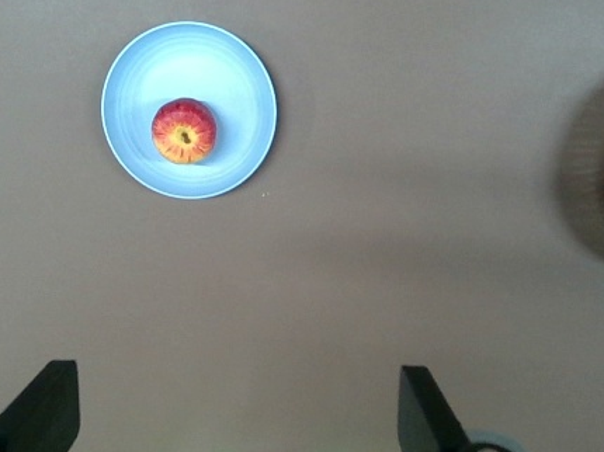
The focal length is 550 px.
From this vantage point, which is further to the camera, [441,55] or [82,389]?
[82,389]

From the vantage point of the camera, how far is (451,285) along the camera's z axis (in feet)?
2.25

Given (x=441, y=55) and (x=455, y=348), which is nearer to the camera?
(x=441, y=55)

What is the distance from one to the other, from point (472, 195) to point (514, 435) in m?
0.33

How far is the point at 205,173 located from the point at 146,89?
11.9cm

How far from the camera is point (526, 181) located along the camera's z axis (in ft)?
2.15

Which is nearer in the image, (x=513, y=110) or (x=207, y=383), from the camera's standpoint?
(x=513, y=110)

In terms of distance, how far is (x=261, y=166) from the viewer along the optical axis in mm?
644

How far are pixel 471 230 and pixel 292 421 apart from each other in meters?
0.34

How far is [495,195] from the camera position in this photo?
0.66m

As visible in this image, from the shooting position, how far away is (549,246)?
26.58 inches

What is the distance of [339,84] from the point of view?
24.44 inches

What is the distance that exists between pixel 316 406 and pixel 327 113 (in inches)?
15.00

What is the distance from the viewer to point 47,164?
0.64 meters

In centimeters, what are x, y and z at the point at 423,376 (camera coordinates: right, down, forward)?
(3.1, 3.9, 14.5)

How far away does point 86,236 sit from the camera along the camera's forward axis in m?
0.67

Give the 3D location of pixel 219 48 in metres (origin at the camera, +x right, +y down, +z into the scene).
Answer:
(-0.093, -0.200, 0.597)
